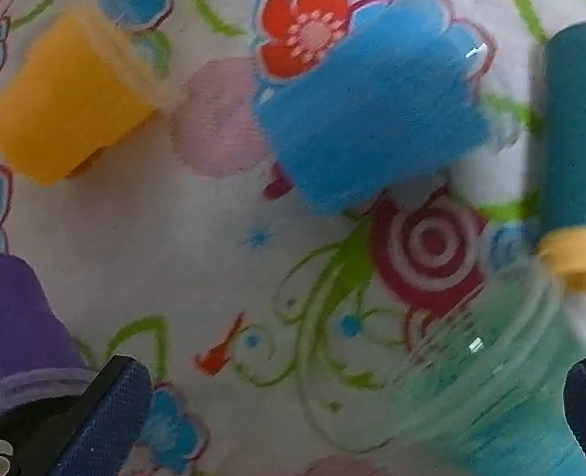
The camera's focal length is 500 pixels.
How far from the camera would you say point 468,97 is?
Depth: 15.3 centimeters.
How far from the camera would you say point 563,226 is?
Depth: 15.4 centimeters.
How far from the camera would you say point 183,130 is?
Depth: 23.8 centimeters.
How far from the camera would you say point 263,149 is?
Depth: 22.8 centimeters.
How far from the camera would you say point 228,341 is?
Depth: 21.2 centimeters.
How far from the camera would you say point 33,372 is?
Depth: 13.9 centimeters.
